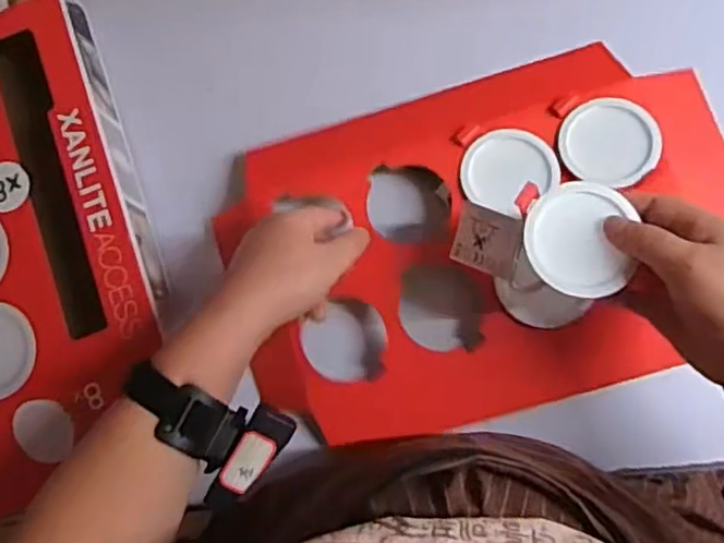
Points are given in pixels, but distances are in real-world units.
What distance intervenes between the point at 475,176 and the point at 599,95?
0.379ft

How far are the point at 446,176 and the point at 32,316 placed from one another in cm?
33.1

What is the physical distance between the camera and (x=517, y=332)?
0.522m

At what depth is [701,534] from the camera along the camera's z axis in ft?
1.644

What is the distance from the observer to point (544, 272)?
43.3 centimetres

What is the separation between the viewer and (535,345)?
1.700ft

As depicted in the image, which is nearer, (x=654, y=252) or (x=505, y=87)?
(x=654, y=252)

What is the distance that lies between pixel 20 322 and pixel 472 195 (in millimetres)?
355

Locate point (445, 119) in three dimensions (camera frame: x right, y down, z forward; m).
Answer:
(0.064, -0.118, 0.543)

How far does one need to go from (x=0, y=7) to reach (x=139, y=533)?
427 mm

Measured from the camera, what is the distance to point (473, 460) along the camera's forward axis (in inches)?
16.33

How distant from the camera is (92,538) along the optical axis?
38.2 centimetres

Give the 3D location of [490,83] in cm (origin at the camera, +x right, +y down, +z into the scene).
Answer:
(10.1, -14.8, 55.6)

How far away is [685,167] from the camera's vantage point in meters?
0.523

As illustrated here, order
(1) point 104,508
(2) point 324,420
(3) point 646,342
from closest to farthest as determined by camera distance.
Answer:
(1) point 104,508 < (3) point 646,342 < (2) point 324,420

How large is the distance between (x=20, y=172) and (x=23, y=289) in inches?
3.59

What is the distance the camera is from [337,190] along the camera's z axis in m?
0.545

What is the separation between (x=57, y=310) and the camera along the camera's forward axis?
20.80 inches

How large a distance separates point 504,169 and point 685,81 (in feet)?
0.508

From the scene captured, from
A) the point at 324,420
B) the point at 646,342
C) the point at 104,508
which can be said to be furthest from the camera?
the point at 324,420

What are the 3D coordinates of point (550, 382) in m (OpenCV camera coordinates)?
(0.138, 0.081, 0.515)

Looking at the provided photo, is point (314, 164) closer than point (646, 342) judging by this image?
No
